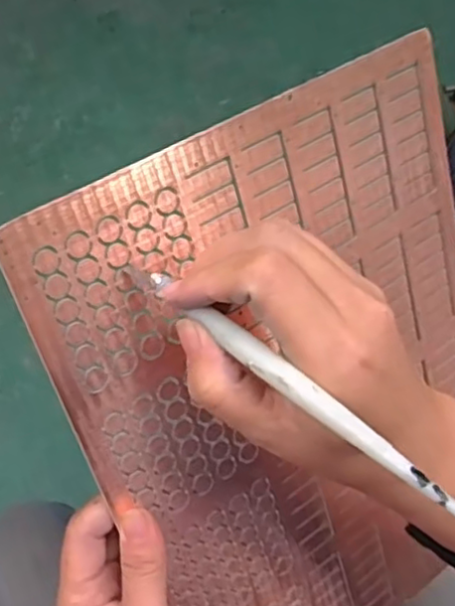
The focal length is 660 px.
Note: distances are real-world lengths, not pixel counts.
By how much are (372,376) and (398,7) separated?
148.0cm

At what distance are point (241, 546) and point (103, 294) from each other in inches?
6.42

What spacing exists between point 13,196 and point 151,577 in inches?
41.39

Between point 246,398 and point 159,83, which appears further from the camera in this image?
point 159,83

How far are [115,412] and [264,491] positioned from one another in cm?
10.6

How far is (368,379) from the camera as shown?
0.767 ft

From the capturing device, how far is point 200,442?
12.38 inches

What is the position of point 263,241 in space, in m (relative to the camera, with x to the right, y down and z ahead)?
(0.012, -0.022, 0.236)

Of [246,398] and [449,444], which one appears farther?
[449,444]

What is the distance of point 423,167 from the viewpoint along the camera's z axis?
0.36 m

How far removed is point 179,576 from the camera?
0.33 m

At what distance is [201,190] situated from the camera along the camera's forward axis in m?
0.28

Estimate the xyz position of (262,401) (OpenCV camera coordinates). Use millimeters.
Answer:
(12, 37, 249)

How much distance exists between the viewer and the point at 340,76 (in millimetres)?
313

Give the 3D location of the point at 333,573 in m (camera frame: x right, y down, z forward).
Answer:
(0.060, 0.157, 0.394)

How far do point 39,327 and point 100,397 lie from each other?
0.04m

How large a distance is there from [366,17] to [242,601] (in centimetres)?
143.6

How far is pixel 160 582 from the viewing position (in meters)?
0.29

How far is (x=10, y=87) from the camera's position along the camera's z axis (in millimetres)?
1312

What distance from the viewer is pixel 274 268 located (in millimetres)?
225

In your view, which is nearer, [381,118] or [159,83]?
[381,118]

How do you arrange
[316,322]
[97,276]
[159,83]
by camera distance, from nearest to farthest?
[316,322] → [97,276] → [159,83]

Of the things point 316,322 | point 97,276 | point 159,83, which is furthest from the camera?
point 159,83
